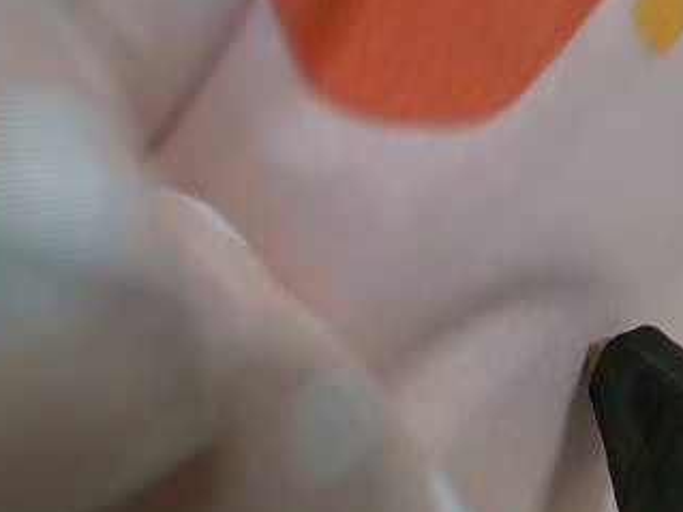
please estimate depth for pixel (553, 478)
~4.4 inches
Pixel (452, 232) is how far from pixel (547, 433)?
~1.3 inches
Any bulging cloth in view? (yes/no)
Yes
